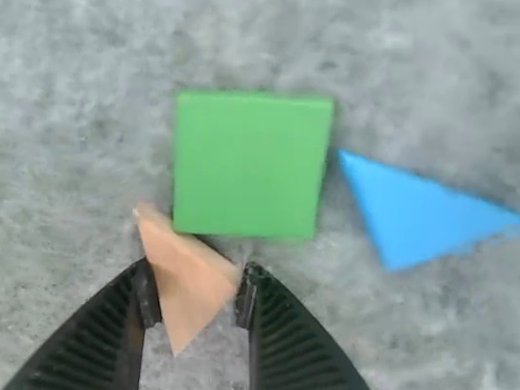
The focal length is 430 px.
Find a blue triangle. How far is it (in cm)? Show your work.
Location: (414, 218)
Edge pixels: (401, 268), (432, 180)
Apparent size = √((432 - 401)² + (268 - 180)²) = 93 px
Actual size ≈ 2.4 cm
Depth = focal length · actual size / apparent size = 430 · 2.4 / 93 = 11.1 cm
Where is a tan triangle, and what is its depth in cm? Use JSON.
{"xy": [183, 305], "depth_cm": 12.1}
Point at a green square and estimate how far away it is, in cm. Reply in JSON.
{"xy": [252, 166], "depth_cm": 10.7}
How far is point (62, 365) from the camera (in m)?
0.088
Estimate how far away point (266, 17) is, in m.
0.098
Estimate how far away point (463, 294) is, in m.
0.125
